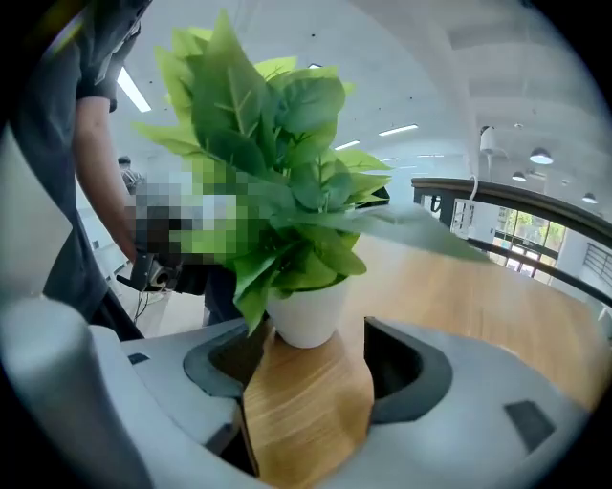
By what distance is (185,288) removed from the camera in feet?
0.55

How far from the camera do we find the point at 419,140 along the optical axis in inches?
123.61

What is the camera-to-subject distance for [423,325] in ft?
0.52

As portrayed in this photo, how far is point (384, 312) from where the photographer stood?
192 millimetres

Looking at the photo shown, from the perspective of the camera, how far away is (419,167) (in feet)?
11.50

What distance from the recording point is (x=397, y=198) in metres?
4.13
